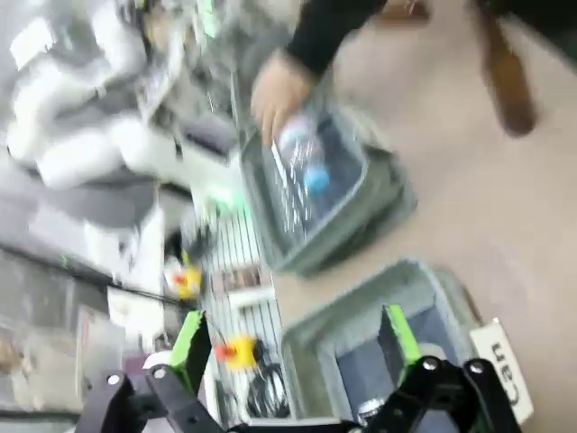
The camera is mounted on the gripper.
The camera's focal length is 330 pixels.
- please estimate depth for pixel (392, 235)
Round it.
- Its depth is about 44 centimetres.
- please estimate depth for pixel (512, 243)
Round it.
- Its depth is about 31 centimetres.
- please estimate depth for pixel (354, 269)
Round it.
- Its depth is about 47 centimetres.
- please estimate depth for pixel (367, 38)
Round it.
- Its depth is about 61 centimetres.
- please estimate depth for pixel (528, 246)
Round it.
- Its depth is about 30 centimetres.
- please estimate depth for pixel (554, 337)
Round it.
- Its depth is about 24 centimetres.
